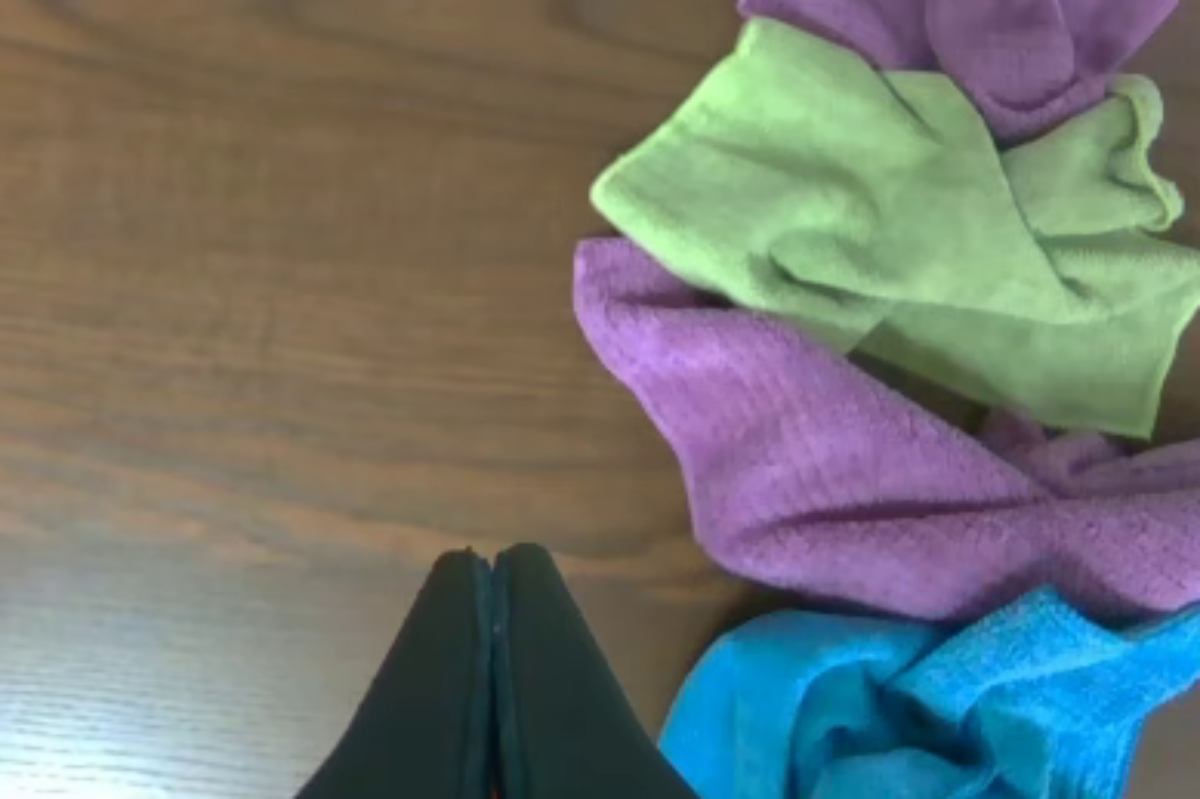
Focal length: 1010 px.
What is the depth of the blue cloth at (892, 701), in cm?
38.2
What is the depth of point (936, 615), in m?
0.370
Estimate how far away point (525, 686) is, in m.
0.067
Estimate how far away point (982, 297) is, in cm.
39.3
